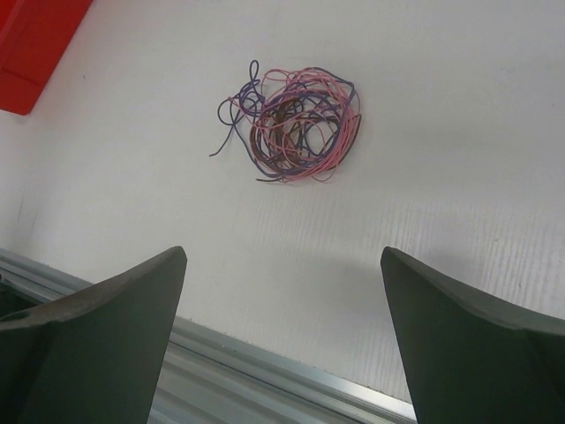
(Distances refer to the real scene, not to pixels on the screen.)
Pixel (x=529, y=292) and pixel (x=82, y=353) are 28 cm apart.
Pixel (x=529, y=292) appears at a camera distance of 24 cm.
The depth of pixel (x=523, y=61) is 26 cm.
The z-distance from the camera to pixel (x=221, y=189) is 36 cm.
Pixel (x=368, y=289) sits 29 cm from the camera.
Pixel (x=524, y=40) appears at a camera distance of 26 cm.
